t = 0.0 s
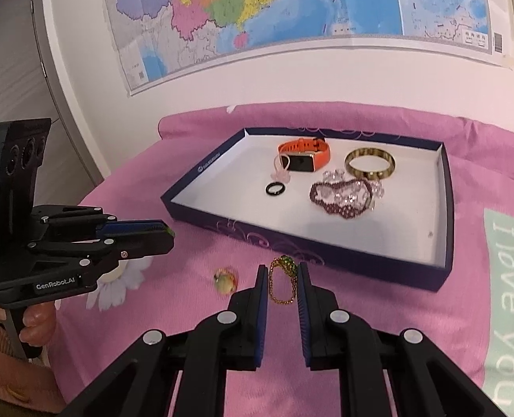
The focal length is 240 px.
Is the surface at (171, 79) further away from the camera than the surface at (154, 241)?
Yep
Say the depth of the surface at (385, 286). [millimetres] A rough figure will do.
Approx. 152mm
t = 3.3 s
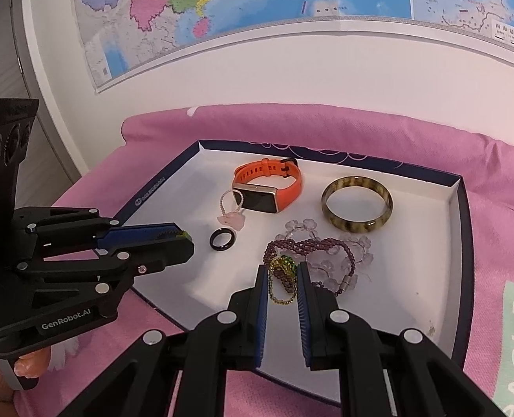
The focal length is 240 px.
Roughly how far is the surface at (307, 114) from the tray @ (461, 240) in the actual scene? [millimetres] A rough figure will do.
Approx. 219mm
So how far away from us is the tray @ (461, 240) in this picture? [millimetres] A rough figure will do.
Approx. 123mm
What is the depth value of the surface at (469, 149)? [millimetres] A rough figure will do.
Approx. 174mm
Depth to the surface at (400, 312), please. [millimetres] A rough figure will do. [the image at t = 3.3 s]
Approx. 121mm
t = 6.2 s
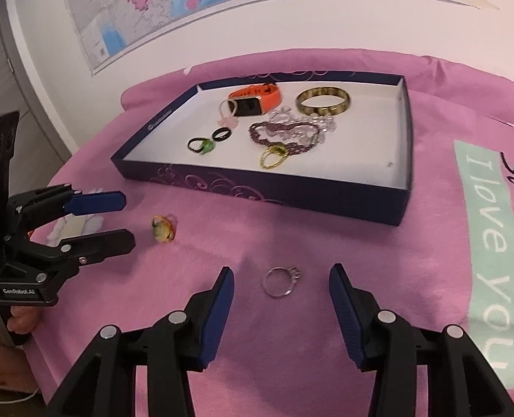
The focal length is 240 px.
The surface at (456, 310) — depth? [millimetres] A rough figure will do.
Approx. 84mm
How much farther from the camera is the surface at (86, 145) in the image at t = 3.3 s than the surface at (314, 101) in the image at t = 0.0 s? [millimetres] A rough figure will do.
562mm
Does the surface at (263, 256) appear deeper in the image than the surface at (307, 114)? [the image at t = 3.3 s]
Nope
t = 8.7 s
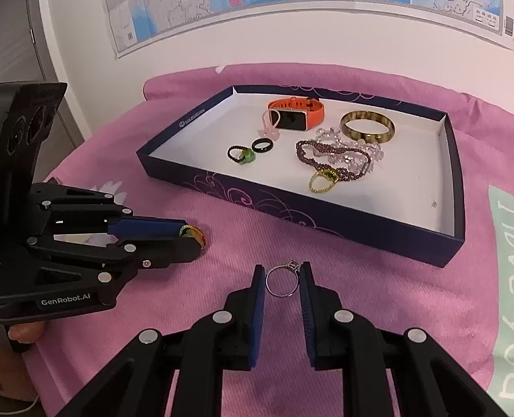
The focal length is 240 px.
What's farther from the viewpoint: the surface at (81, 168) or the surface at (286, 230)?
The surface at (81, 168)
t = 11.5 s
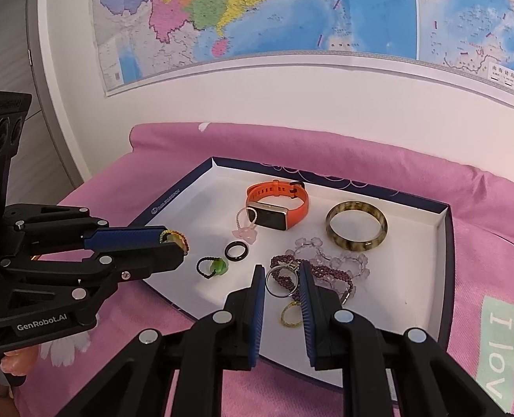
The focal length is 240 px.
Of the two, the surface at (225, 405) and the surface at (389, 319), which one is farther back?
The surface at (389, 319)
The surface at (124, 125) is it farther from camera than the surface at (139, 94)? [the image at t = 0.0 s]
Yep
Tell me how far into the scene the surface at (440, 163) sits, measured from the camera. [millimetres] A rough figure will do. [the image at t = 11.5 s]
Approx. 223mm
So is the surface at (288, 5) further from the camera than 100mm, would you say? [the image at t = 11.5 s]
Yep
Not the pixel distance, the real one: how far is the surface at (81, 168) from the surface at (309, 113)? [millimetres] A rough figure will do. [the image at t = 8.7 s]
Approx. 368mm
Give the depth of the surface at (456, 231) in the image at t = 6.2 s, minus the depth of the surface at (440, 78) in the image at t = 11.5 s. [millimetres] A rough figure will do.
-65mm
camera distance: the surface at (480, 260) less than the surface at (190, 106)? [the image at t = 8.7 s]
Yep
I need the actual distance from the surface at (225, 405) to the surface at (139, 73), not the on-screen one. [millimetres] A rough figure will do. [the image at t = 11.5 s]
Approx. 606mm
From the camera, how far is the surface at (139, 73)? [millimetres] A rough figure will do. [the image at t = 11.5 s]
Approx. 447mm
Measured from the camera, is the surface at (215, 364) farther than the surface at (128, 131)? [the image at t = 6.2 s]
Nope
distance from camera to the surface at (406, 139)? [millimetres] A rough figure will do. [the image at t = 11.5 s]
Approx. 245mm
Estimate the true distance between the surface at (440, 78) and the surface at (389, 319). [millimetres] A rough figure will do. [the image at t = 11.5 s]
Approx. 252mm
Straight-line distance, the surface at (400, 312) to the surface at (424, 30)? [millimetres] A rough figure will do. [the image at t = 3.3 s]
Approx. 255mm
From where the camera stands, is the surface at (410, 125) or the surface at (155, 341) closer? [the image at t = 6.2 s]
The surface at (155, 341)
